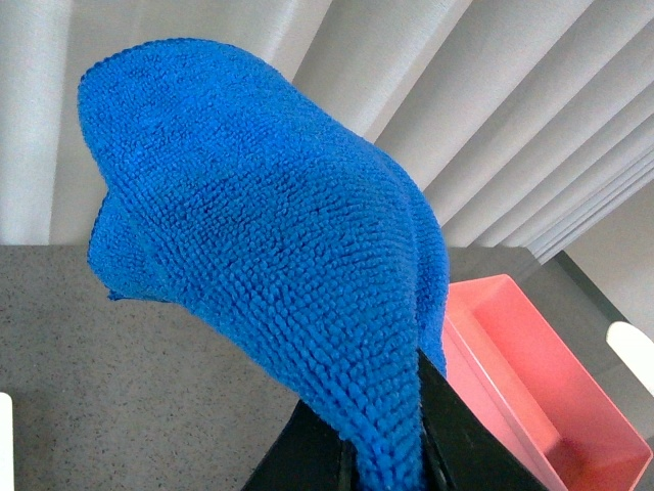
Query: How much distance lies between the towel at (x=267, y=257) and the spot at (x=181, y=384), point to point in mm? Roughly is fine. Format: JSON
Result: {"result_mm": 396}
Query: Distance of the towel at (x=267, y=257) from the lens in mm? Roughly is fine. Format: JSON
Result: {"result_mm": 78}
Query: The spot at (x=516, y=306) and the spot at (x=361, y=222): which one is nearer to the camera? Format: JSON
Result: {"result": "spot at (x=361, y=222)"}
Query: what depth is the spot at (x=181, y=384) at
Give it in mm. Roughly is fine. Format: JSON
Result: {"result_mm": 423}
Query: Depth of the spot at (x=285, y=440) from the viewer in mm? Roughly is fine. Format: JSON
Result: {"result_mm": 63}
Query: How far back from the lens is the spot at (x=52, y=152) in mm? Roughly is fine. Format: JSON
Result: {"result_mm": 367}
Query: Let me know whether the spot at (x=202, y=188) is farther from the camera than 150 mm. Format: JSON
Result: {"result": false}
